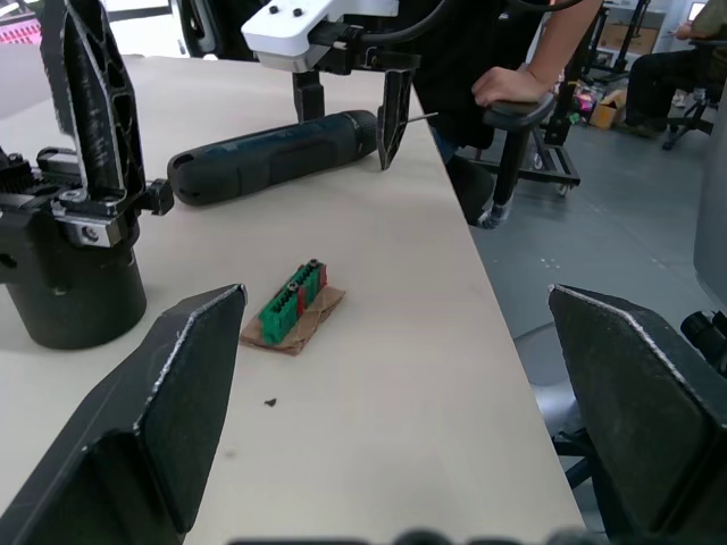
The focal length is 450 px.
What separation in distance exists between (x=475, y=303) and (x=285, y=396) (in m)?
0.11

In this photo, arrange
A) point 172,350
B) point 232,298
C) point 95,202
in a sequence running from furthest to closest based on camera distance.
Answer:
point 95,202
point 232,298
point 172,350

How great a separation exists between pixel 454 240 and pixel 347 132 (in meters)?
0.13

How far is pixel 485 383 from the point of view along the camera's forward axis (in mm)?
196

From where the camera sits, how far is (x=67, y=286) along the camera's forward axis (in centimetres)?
16.5

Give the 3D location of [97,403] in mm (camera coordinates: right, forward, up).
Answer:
(-36, 60, -18)

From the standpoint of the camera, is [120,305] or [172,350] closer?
[172,350]

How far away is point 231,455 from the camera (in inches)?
6.25

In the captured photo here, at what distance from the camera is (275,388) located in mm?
184

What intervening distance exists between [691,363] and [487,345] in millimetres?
152

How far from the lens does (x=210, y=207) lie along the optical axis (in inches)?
12.19

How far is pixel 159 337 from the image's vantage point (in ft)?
0.23

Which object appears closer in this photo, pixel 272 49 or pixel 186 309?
pixel 186 309

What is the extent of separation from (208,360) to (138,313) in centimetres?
14.8

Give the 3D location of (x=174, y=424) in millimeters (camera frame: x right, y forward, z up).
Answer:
(-27, 64, -22)

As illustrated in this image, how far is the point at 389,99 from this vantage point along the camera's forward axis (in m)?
0.33

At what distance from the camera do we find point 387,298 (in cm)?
24.0

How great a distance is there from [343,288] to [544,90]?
0.68m

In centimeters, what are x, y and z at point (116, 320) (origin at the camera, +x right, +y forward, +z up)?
(-10.7, 19.1, -2.2)

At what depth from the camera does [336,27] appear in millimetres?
268

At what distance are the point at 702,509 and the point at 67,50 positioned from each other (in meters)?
0.18

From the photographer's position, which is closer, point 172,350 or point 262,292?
point 172,350

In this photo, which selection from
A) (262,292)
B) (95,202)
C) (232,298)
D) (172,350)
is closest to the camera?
(172,350)
